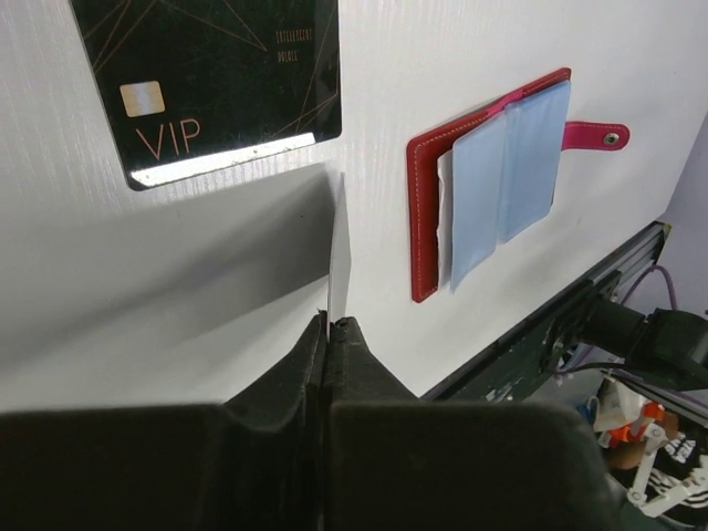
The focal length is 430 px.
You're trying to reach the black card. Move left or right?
Left
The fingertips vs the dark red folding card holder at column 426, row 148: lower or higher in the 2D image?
Lower
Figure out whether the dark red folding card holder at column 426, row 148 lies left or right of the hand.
Right
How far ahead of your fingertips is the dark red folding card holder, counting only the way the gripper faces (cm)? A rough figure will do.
10 cm
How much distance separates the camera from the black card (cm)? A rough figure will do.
14 cm
